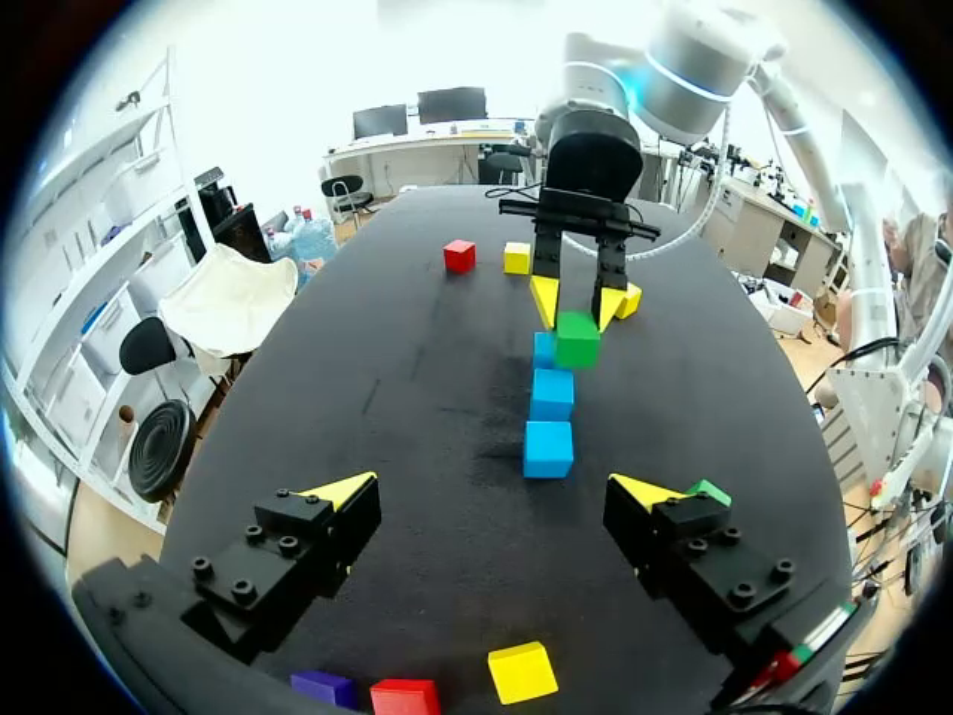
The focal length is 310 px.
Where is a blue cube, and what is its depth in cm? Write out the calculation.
Pixel: (547, 447)
Edges: (524, 449), (572, 449)
Size in pixels = 572 − 524 = 48 px
Real size ≈ 3.1 cm
Distance = focal length × real size / size in pixels = 310 × 3.1 / 48 = 20.0 cm
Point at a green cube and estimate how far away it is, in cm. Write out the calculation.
Pixel: (577, 331)
Edges: (577, 312), (577, 367)
Size in pixels = 367 − 312 = 55 px
Real size ≈ 4.2 cm
Distance = focal length × real size / size in pixels = 310 × 4.2 / 55 = 23.7 cm
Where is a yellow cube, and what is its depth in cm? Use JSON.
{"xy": [517, 252], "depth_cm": 37.0}
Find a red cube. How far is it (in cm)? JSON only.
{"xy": [457, 252], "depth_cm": 37.4}
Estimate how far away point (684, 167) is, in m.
1.744
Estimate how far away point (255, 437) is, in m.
0.228
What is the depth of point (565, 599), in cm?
15.2
